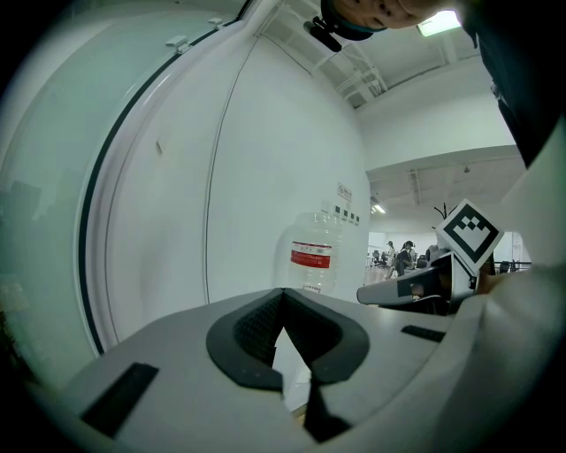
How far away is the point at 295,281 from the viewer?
27.58 inches

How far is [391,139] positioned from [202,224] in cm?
208.4

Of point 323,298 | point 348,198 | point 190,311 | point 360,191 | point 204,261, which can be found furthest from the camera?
point 360,191

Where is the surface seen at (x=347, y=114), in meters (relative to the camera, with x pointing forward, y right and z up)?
(1.316, 0.824, 1.417)

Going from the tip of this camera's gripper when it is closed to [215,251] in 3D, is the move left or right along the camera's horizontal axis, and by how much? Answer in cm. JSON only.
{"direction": "left", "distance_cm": 29.2}

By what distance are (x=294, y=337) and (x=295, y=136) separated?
98.9 centimetres

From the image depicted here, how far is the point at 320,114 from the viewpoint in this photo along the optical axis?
0.98 metres

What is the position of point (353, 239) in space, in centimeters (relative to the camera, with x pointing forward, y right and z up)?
(118.4, 67.5, -13.5)

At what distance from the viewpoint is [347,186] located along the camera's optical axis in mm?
1140

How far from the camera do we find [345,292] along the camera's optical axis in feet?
3.64

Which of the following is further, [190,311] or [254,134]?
[254,134]

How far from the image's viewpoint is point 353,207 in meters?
1.20

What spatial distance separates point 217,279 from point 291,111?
1.14 meters

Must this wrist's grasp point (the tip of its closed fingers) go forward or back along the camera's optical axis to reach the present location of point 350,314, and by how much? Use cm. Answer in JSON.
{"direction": "back", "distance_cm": 4.3}

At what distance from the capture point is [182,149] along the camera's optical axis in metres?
0.44

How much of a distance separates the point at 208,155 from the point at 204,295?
610 mm

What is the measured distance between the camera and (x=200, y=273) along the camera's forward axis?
1.573ft

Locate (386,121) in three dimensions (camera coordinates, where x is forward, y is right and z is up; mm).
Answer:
(1234, 1373, 1379)

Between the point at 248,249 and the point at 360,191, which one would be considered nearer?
the point at 248,249

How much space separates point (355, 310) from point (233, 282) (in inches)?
23.58

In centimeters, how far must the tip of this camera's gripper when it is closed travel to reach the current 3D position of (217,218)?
51.6

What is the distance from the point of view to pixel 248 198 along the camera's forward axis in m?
0.61

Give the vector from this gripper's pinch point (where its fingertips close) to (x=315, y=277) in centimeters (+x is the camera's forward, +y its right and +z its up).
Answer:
(50.8, 15.2, -20.2)

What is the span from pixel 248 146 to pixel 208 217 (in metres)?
0.41

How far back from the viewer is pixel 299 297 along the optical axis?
0.301ft

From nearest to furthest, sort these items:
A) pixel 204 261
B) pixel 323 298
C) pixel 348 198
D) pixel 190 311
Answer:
1. pixel 190 311
2. pixel 323 298
3. pixel 204 261
4. pixel 348 198

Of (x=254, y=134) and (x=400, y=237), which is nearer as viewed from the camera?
(x=254, y=134)
